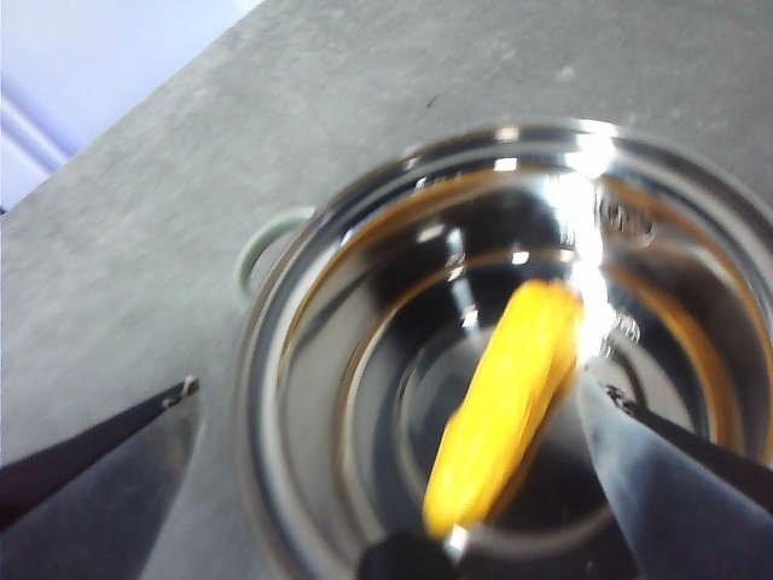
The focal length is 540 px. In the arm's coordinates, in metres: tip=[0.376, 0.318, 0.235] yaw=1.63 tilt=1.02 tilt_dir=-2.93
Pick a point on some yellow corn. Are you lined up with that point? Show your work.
Yellow corn: pixel (505, 405)
Going straight down, the gripper lands at: (467, 524)
Error right in the picture: about 0.023 m
Error up in the picture: about 0.049 m
Picture right, in the arm's axes = (cos(yaw), sin(yaw)) = (cos(1.63), sin(1.63)) = (-0.059, 0.998)
Picture up, in the arm's axes = (-sin(yaw), cos(yaw)) = (-0.998, -0.059)
Move = error right * picture right + error up * picture up = 0.023 * (-0.059, 0.998) + 0.049 * (-0.998, -0.059) = (-0.050, 0.020) m
Target = tip + move = (0.376, 0.318) + (-0.050, 0.020) = (0.326, 0.338) m
Distance to move = sqrt((-0.050)^2 + 0.020^2) = 0.054 m
Lined up (within 0.02 m)? 0.054 >= 0.02, so no
